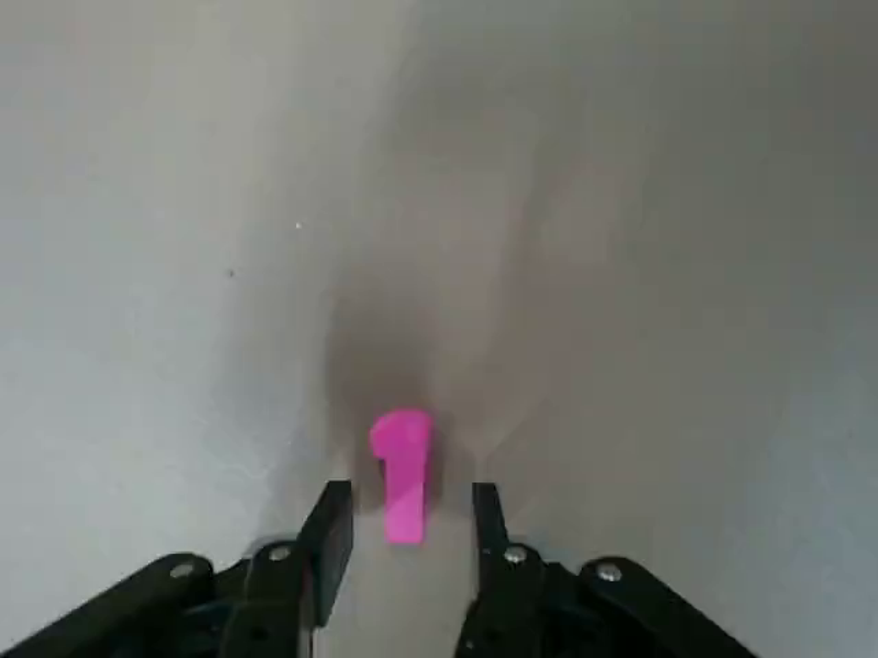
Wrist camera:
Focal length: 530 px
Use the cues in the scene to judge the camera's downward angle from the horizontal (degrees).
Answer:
Around 79°.
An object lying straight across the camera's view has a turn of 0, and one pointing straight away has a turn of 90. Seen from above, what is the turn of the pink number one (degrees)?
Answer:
Around 86°.
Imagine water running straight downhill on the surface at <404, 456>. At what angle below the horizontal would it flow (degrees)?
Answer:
Around 3°.
